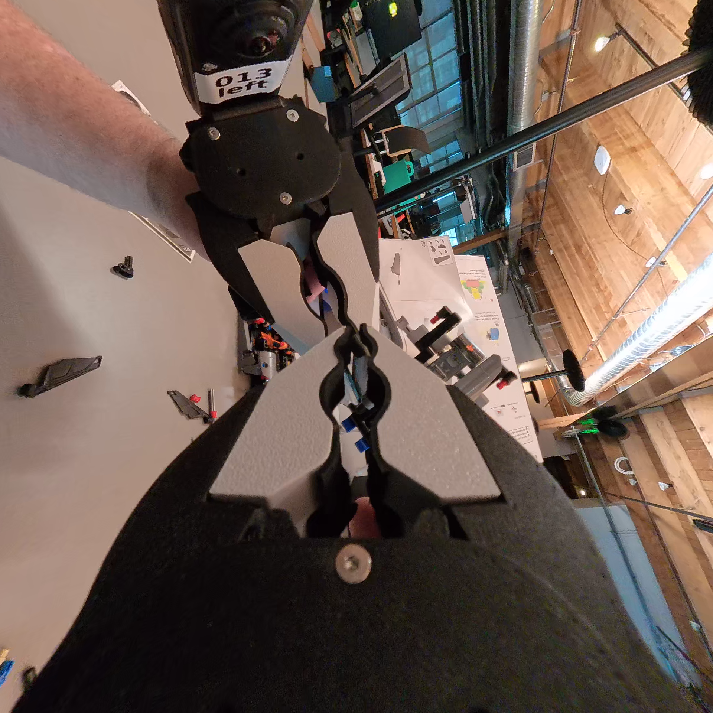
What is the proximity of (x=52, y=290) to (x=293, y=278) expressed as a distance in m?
0.230

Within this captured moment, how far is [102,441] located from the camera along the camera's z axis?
0.810 ft

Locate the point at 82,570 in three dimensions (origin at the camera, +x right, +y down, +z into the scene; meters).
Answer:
(-0.198, 0.154, 0.216)

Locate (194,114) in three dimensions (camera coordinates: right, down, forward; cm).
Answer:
(-25.0, -37.2, 46.0)

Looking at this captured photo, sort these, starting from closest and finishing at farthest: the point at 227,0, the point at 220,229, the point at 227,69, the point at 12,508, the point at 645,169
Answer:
1. the point at 227,0
2. the point at 227,69
3. the point at 220,229
4. the point at 12,508
5. the point at 645,169

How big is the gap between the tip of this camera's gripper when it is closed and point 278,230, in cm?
7.5

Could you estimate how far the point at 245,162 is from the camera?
146mm

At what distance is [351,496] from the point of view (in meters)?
0.567

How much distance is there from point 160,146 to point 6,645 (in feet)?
1.024

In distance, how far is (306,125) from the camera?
0.153 m

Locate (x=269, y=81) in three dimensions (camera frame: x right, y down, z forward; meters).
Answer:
(-0.039, -0.123, 0.134)

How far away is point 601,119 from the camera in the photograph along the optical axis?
11.904 ft

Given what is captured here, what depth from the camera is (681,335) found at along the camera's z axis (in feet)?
10.308

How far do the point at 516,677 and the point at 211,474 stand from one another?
0.062 m

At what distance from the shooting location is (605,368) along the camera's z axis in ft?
13.171

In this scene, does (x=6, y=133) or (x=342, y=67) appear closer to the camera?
(x=6, y=133)

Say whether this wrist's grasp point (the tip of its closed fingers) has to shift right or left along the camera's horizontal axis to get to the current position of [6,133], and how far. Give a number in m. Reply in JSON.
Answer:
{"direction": "left", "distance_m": 0.206}

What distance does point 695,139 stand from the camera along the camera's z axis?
279.1 cm

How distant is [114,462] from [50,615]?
9.8 centimetres

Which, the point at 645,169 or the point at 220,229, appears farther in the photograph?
the point at 645,169

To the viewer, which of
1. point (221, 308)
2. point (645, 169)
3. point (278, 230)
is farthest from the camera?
point (645, 169)

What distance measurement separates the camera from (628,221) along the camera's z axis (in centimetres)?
396.4

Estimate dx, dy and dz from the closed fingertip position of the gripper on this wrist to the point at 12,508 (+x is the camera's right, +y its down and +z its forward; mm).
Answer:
(-223, 113, 41)

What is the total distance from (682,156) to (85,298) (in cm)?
481.4

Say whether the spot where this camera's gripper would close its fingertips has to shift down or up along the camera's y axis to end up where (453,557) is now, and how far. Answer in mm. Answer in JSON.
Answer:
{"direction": "down", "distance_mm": 49}

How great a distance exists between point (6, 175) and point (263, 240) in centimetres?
25.3

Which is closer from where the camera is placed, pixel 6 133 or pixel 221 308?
pixel 6 133
